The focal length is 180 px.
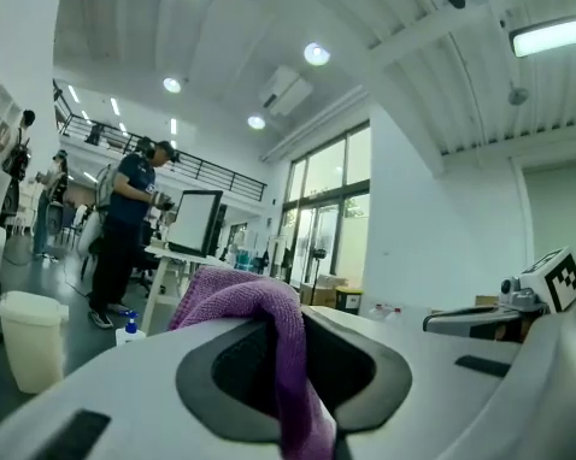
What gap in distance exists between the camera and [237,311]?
0.087 m

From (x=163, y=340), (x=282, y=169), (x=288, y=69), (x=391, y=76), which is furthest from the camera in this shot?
(x=282, y=169)

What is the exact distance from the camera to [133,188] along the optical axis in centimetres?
113.2

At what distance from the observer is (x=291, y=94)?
415.3 centimetres

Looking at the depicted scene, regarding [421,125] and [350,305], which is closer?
[421,125]

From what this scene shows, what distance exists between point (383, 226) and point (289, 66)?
14.266 ft

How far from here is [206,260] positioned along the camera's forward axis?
1.192 meters

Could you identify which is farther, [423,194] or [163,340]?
[423,194]

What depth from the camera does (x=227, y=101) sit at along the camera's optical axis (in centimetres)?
496.7

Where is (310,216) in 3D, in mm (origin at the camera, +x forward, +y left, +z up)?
(4905, -606, 373)

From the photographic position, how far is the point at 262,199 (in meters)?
6.874

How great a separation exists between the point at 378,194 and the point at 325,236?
5.327ft

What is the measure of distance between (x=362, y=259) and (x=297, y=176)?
369.0 centimetres

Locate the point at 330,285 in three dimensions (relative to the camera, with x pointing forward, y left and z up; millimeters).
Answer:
(3260, -783, -1033)

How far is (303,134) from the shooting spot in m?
5.222

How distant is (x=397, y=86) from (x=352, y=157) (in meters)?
3.035

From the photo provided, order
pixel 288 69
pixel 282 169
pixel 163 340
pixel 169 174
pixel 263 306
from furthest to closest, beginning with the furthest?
pixel 282 169
pixel 169 174
pixel 288 69
pixel 263 306
pixel 163 340

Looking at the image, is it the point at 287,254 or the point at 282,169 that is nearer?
the point at 287,254

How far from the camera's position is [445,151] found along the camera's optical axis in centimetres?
202.4

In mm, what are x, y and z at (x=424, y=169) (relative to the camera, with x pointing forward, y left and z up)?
(2415, -2175, 932)

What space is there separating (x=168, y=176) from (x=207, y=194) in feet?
16.814

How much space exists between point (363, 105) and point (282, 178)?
353.3 centimetres

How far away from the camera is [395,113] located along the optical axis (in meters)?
1.450
